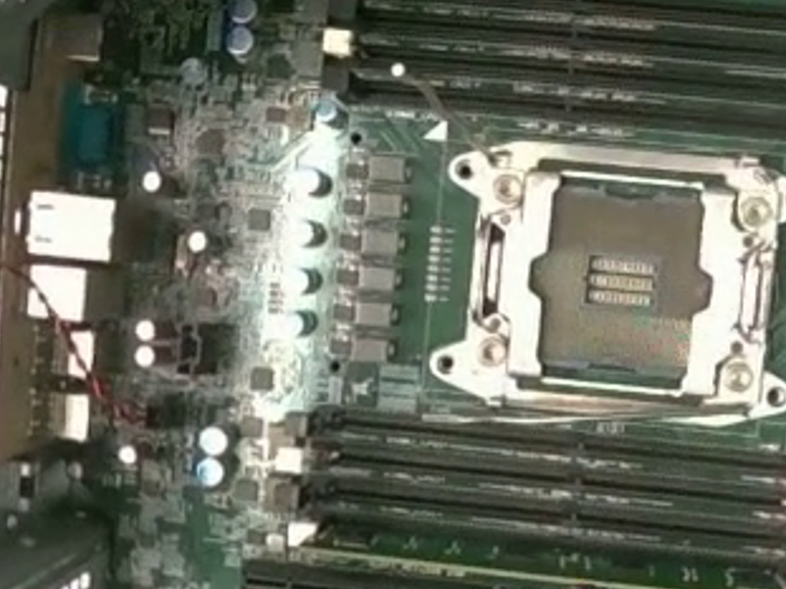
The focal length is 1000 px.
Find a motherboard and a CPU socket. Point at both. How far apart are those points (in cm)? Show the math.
Motherboard: pixel (521, 269), depth ≈ 28.2 cm
CPU socket: pixel (622, 261), depth ≈ 28.3 cm
Offset across the image ≈ 2.9 cm
Depth offset = 28.3 - 28.2 = 0.1 cm
Total distance = sqrt(offset across the image^2 + depth offset^2) = sqrt(2.9^2 + 0.1^2) = 2.9 cm
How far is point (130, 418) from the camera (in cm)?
27.1
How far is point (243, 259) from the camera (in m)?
0.292
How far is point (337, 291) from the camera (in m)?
0.290
